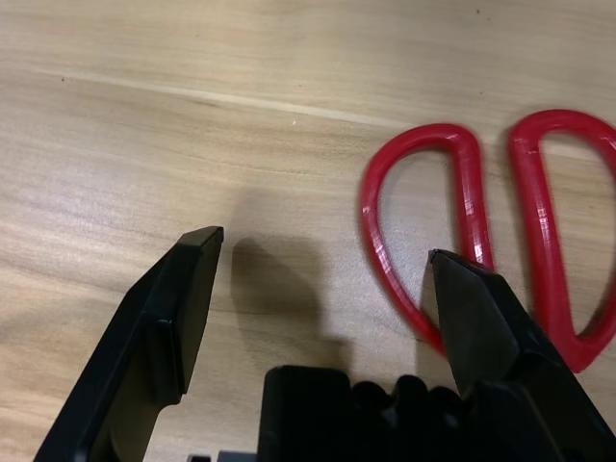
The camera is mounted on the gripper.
**Question:** Relative to the camera, is point x=540, y=362 nearer than point x=223, y=95? Return a boolean.
**Answer:** true

**Question:** What's the z-distance of point x=603, y=91 from the camera? No need to be exact.
**Answer:** approximately 0.13 metres

**Question:** Can you tell how far point x=423, y=252 is from the camera? No need to be exact.
**Answer:** approximately 0.13 metres

**Question:** Is point x=605, y=26 nearer than 0.2 metres to the camera or not? Return a boolean.
**Answer:** true

**Question:** what is distance of point x=607, y=117 to the camera
No need to be exact.
**Answer:** approximately 0.13 metres

